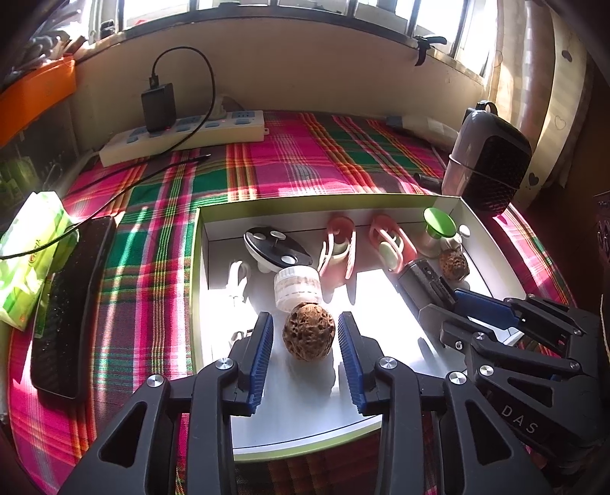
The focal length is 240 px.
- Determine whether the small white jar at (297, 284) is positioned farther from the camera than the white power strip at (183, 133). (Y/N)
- N.
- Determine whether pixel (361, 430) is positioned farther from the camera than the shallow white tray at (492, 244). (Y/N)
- N.
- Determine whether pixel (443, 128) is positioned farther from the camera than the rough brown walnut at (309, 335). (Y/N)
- Y.
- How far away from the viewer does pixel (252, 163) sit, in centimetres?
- 24.3 centimetres.
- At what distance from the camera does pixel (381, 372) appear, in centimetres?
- That's 7.4 centimetres.
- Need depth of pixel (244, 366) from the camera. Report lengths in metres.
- 0.078 metres or so.
